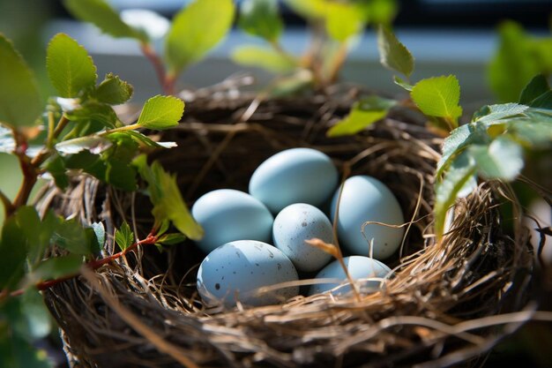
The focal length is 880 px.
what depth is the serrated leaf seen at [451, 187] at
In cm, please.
Maybe 21.8 cm.

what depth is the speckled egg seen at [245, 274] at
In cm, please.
Maybe 25.4 cm.

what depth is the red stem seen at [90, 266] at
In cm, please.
Maybe 24.1 cm.

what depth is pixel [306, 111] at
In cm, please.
Maybe 32.9 cm.

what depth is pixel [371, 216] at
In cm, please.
Maybe 27.9 cm.

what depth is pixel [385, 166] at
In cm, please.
Maybe 31.0 cm.

